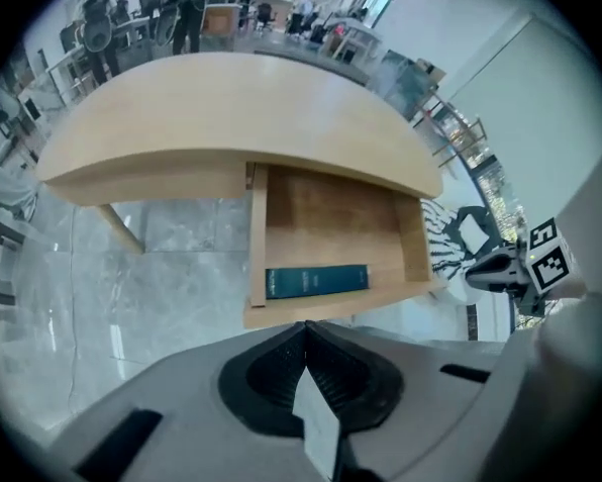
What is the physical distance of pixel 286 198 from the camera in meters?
0.240

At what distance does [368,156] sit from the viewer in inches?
7.59

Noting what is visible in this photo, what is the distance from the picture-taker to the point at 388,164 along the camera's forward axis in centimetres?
20.6

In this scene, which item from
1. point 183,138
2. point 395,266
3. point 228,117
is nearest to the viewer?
point 183,138

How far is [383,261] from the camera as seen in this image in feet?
0.944

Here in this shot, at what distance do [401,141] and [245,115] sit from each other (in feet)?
1.062

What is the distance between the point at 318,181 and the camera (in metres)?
0.270

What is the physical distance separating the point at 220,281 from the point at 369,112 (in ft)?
2.108

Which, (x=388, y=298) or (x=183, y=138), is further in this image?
(x=388, y=298)

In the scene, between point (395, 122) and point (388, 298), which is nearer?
point (388, 298)

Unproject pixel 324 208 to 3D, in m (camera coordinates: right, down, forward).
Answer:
(0.041, -0.056, 0.261)

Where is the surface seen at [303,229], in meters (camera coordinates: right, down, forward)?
(0.004, -0.017, 0.239)

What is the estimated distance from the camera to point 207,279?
0.463m

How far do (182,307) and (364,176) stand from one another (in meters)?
0.603

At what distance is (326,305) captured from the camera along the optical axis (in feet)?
0.505

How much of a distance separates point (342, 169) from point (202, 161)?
0.160 meters

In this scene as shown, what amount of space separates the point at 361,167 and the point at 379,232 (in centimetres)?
16.7

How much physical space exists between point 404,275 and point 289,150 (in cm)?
34.2

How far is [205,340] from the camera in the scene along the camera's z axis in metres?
0.396

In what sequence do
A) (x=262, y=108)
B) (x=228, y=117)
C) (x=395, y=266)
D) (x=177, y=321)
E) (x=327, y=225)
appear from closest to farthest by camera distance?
(x=228, y=117)
(x=262, y=108)
(x=327, y=225)
(x=395, y=266)
(x=177, y=321)

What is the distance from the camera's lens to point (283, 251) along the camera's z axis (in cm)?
22.0

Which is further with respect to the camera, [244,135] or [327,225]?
[327,225]

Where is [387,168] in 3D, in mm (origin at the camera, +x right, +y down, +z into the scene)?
(128, -109, 199)
